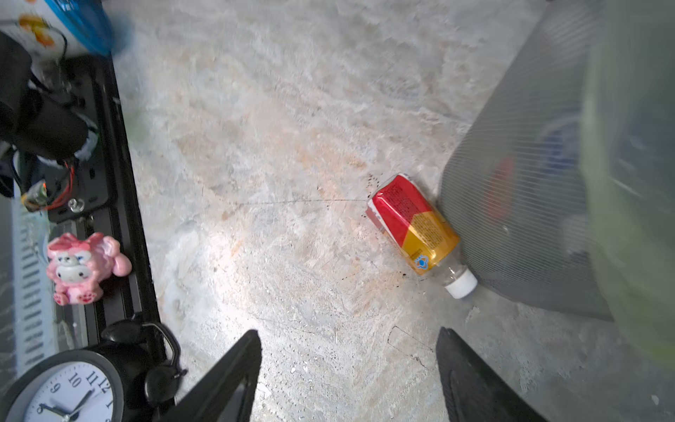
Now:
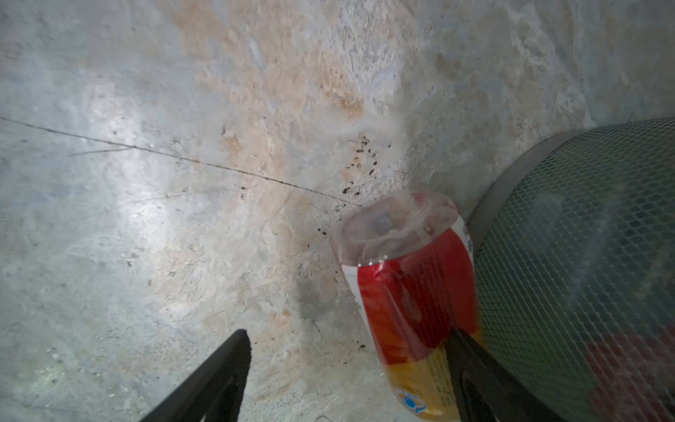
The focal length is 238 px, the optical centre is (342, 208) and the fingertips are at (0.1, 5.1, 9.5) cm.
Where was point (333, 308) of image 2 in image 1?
[380, 253]
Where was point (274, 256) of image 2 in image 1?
[345, 231]
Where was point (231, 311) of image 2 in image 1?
[332, 261]
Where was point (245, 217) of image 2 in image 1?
[330, 217]
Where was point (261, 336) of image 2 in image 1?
[348, 273]
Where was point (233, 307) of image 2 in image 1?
[333, 259]
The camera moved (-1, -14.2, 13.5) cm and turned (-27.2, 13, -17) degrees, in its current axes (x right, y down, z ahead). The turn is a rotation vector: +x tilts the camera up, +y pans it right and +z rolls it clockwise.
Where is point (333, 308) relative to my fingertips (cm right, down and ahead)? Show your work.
Match in image 1: (380, 253)
Lens distortion: small
Corrected for the turn = (380, 253) rotated by (27.2, -13, 17) degrees = (328, 140)
Parallax in y = 140 - 308 = -168 px
Pixels from centre = 140 - 208 = -68 px
Depth = (focal length × move down - pixels from centre × move ahead) / parallax = (238 × (-14.2) - (-68) × 13.5) / (-168) = (-3379.6 - (-918)) / (-168) = -2461.6 / (-168) = 14.7 cm
Right of the camera ≈ -0.5 cm
Down from the camera ≈ 5.7 cm
From the fingertips = (right, down, depth) - fingertips = (-0.5, 5.7, 14.7) - (0.1, 5.1, 9.5) = (-0.6, 0.6, 5.2) cm
Would the fingertips close on that exact spot? no
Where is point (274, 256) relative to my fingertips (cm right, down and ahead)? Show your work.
Match in image 1: (345, 231)
Lens distortion: small
Corrected for the turn = (345, 231) rotated by (27.2, -13, 17) degrees = (299, 105)
Parallax in y = 105 - 256 = -151 px
Pixels from centre = 105 - 208 = -103 px
Depth = (focal length × move down - pixels from centre × move ahead) / parallax = (238 × (-14.2) - (-103) × 13.5) / (-151) = (-3379.6 - (-1390.5)) / (-151) = -1989.1 / (-151) = 13.2 cm
Right of the camera ≈ -3.8 cm
Down from the camera ≈ 2.5 cm
From the fingertips = (right, down, depth) - fingertips = (-3.8, 2.5, 13.2) - (0.1, 5.1, 9.5) = (-3.9, -2.6, 3.7) cm
Would the fingertips close on that exact spot? no
